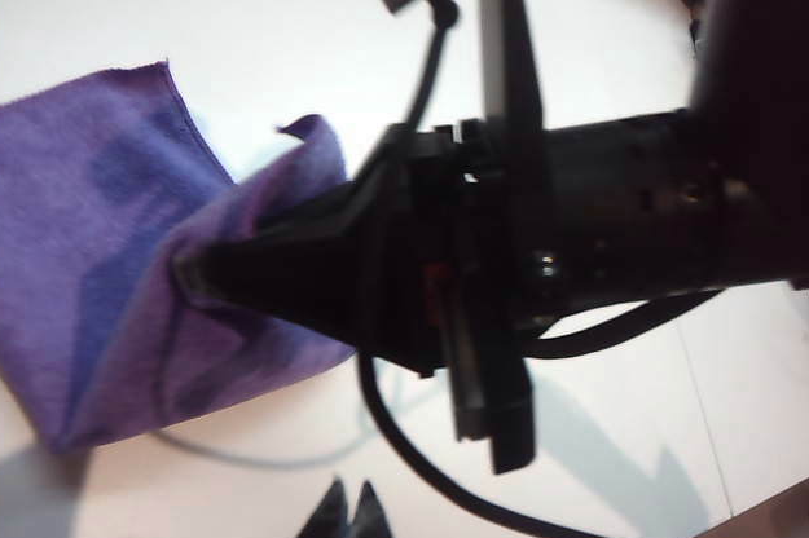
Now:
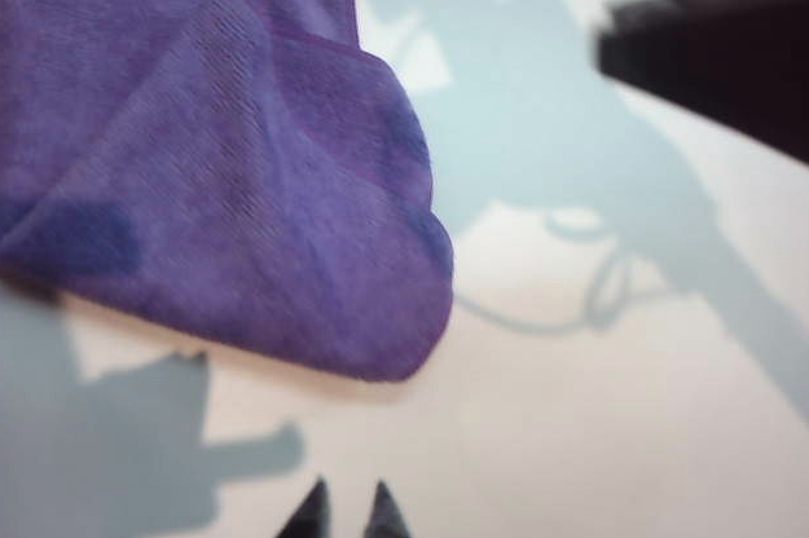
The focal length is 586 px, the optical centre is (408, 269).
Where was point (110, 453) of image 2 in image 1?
out of view
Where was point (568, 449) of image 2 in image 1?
[401, 498]
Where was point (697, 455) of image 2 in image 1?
[519, 496]
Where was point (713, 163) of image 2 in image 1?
hidden
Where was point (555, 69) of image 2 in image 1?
hidden
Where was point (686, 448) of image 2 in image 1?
[509, 490]
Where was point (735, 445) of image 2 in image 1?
[553, 485]
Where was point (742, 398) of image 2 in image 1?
[555, 443]
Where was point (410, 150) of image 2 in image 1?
hidden
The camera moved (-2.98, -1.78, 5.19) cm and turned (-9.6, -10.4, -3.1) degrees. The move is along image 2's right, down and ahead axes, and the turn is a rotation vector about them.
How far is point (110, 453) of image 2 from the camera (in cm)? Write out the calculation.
Same point in image 1: out of view, so can't triangulate
Estimated depth ~ 22.4 cm
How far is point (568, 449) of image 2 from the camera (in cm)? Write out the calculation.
Same point in image 1: (401, 498)
Lens distortion: small
Corrected for the turn = (401, 498) rotated by (9.6, 10.4, 3.1) degrees = (497, 395)
Shift in x = 497 - 568 = -71 px
Pixels from centre = 497 - 408 = 89 px
Depth = (focal length * move right - pixels from centre * move ahead) / shift = (586 * (-2.98) - 89 * 5.19) / (-71) = (-1746.28 - 461.91) / (-71) = -2208.19 / (-71) = 31.1 cm
